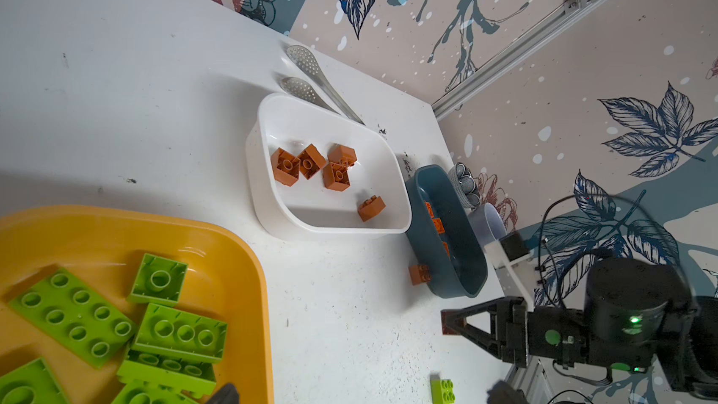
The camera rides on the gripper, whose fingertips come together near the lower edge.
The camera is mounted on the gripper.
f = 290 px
- how far is the small green brick located at (160, 275) away from the gripper tips
In inches, please. Answer in JSON.
- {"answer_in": 8.3}
